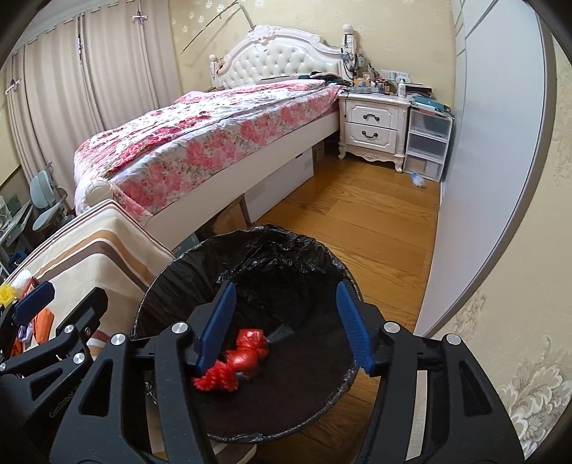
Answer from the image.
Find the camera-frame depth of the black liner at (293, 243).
28.5cm

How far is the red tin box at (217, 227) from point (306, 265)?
red tin box not visible

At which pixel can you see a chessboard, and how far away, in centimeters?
not in frame

